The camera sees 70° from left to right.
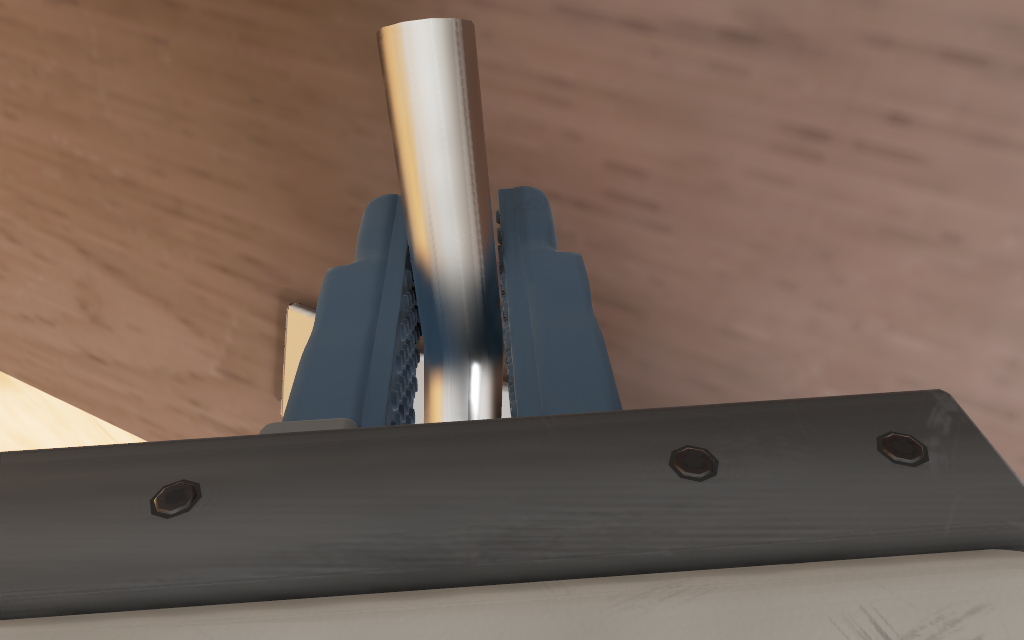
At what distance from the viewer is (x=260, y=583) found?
6.3cm

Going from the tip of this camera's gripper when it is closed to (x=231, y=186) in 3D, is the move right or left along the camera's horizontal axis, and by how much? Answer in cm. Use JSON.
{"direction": "left", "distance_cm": 7.3}

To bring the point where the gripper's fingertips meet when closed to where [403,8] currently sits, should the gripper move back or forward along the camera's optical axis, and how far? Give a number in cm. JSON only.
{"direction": "forward", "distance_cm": 2.0}

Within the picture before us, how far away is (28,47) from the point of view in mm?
235

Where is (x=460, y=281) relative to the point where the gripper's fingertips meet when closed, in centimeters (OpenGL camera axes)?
(0.3, -1.3, 3.4)

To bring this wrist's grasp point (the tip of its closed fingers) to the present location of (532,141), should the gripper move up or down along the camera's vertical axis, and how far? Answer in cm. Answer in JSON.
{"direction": "up", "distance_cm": 2.4}

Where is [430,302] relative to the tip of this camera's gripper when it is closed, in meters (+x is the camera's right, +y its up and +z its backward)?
(-0.003, -0.016, 0.032)

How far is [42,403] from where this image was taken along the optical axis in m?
1.285

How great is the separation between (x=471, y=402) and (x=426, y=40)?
0.205 feet

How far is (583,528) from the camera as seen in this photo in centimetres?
6.6

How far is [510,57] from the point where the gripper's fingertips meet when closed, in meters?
0.046

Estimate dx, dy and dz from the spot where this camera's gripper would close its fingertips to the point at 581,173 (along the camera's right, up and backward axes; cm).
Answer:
(2.8, 1.6, -1.6)

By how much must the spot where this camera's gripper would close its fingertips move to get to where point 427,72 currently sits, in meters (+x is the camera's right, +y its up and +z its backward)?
(-0.002, 0.021, 0.042)

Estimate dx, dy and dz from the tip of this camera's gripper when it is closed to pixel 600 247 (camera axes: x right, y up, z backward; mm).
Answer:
(33, -2, -21)

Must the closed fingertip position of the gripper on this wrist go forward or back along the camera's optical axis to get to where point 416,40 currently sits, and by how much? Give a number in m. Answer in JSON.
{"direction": "back", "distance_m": 0.043}

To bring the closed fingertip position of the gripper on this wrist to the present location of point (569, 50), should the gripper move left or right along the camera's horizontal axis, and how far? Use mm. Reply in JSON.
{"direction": "right", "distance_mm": 25}

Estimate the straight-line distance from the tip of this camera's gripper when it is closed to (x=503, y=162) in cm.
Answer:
3.2

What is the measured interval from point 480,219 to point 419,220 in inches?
0.41

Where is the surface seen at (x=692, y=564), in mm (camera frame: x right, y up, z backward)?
(16, -21, -64)
